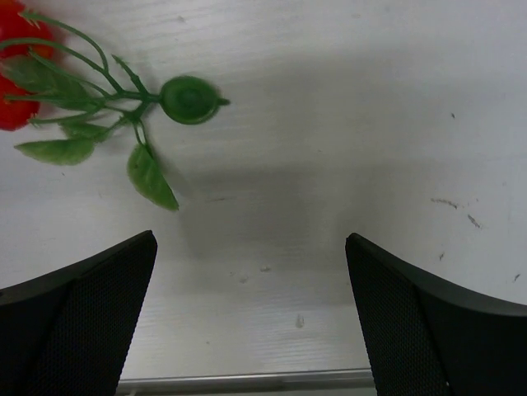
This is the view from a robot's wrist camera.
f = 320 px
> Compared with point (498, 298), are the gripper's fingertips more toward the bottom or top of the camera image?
top
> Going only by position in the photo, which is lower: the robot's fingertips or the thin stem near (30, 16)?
the robot's fingertips
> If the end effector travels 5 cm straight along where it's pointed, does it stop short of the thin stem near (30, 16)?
nope
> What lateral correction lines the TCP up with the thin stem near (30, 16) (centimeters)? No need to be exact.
7 cm left
